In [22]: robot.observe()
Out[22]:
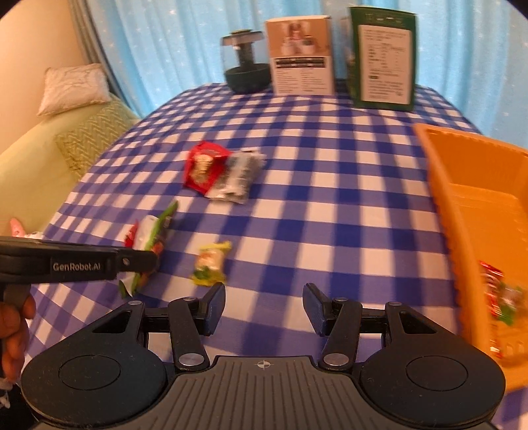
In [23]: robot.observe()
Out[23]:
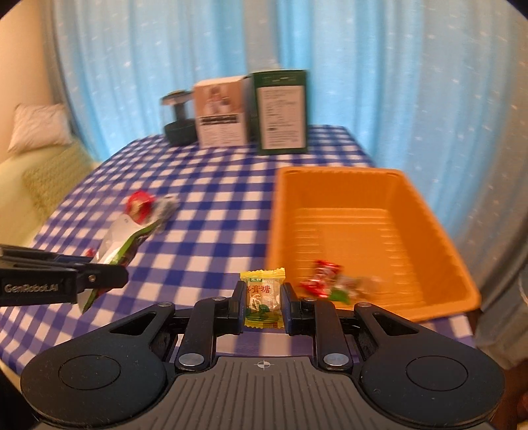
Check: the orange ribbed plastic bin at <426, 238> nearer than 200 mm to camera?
No
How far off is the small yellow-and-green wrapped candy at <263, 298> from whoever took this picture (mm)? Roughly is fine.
134 mm
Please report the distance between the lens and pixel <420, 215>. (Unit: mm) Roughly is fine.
288 mm
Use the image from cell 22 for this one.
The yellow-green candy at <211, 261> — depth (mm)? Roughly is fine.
215 mm
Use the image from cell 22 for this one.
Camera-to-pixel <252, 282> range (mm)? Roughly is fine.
208 mm
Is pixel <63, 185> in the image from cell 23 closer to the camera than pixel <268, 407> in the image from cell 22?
No
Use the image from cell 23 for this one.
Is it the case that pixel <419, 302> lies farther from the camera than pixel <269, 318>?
Yes
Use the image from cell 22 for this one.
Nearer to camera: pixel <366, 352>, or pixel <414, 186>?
Pixel <366, 352>
